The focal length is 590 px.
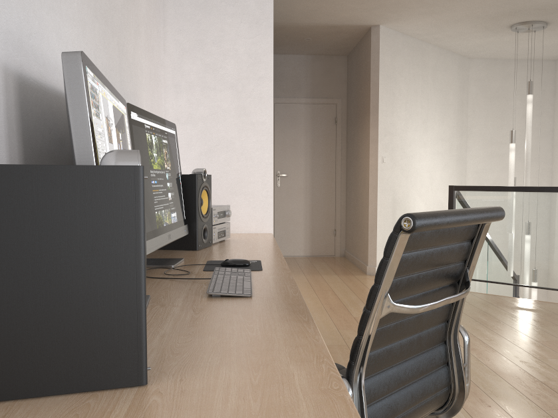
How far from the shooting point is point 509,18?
6.02 m

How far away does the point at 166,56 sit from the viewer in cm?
328

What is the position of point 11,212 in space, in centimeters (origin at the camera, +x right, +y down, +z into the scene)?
(-36, 0, 81)

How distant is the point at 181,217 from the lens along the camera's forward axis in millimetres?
2396

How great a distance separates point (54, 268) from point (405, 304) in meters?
0.70

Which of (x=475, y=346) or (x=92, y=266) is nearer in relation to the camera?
(x=92, y=266)

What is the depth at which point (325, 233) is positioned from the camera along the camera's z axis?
8.00m

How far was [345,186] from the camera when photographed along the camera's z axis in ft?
26.2

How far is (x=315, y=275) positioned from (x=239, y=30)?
3.66m

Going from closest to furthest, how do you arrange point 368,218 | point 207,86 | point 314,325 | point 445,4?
1. point 314,325
2. point 207,86
3. point 445,4
4. point 368,218

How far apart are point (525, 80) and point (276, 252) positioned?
6.81 m

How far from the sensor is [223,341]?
1119 millimetres

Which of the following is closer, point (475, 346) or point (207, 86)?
point (207, 86)

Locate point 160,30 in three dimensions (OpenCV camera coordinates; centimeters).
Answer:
(-62, -94, 315)

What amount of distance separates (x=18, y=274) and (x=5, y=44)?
1.73ft

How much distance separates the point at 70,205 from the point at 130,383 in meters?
0.27

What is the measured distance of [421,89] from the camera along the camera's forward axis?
7043mm

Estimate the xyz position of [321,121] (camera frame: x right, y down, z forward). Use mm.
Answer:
(572, -1166, 7917)

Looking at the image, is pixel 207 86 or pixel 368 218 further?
pixel 368 218

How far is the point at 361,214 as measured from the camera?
690cm

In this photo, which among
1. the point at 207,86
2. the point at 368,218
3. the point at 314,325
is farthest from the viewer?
the point at 368,218

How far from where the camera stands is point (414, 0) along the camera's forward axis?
5433 millimetres

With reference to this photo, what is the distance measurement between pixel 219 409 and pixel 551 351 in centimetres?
336
